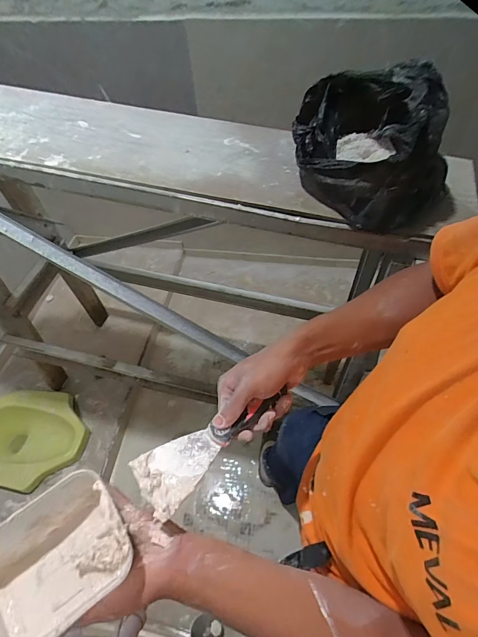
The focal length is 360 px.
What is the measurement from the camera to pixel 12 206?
99.7cm

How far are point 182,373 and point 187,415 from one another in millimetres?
191

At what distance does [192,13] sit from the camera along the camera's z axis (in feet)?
4.100

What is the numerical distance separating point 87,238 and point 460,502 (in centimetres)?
209.1

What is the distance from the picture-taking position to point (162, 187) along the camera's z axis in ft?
1.950

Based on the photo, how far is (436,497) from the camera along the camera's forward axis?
26.3 cm

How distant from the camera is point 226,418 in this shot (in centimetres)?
41.5

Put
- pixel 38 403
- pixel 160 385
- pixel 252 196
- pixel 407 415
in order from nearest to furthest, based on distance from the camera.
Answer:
pixel 407 415, pixel 252 196, pixel 160 385, pixel 38 403

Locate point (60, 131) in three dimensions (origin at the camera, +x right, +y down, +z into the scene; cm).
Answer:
(-32.6, -34.1, 66.4)

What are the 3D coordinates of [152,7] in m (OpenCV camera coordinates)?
(-0.295, -1.054, 1.233)

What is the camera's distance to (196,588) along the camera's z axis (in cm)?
36.6

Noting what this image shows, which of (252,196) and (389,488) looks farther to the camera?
(252,196)

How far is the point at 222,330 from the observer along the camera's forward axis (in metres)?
1.726

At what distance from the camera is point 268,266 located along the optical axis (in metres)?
1.962

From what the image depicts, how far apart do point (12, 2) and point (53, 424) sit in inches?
59.72

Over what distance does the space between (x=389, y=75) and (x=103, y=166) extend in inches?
18.27

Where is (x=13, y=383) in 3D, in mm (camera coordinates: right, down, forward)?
(-918, 266, 1482)

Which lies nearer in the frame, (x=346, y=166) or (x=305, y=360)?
(x=305, y=360)

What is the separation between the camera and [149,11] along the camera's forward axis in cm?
123.9

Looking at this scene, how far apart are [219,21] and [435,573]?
1583 millimetres

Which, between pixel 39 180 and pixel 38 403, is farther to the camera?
pixel 38 403

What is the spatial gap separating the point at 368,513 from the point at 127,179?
0.576 m

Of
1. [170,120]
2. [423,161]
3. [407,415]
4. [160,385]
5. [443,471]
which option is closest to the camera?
[443,471]
